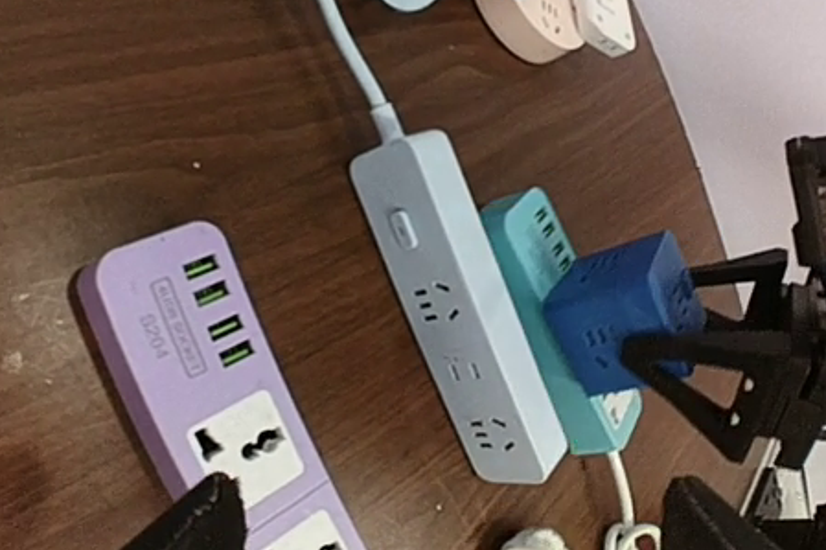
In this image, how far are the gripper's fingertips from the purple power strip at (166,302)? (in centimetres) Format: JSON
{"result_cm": 12.7}
